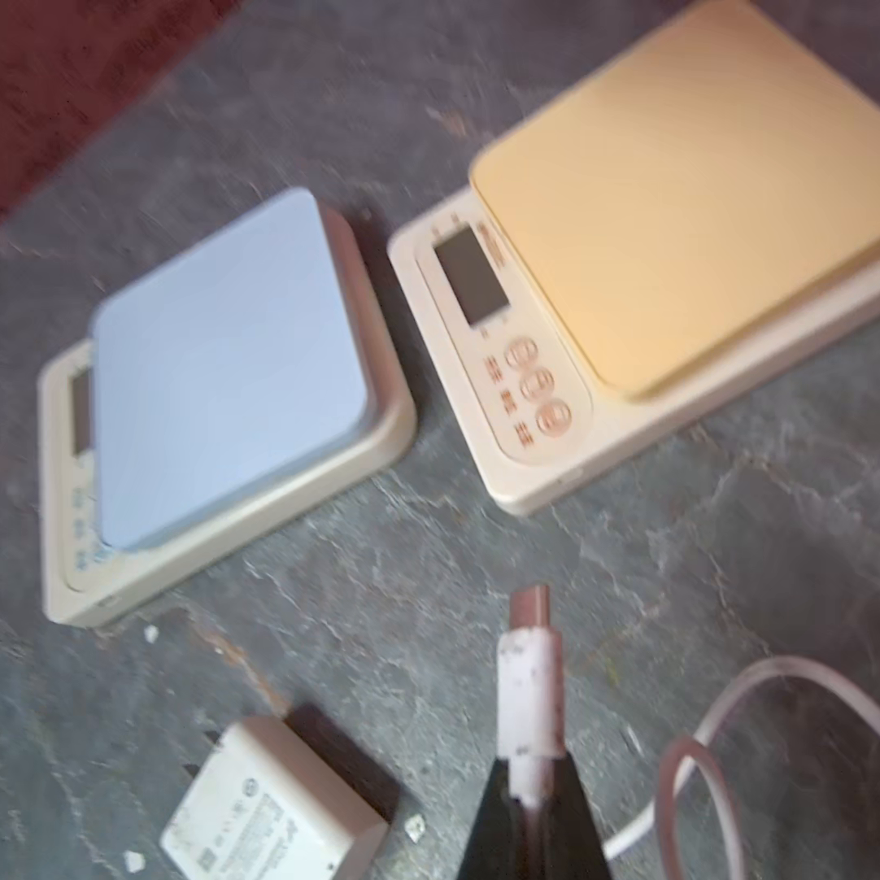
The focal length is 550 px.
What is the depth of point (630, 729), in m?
0.176
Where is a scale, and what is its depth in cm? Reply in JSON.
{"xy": [699, 218], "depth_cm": 18.7}
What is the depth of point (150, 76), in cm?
41.6
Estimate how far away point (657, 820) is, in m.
0.161
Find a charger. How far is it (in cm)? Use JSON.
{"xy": [271, 838], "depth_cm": 17.1}
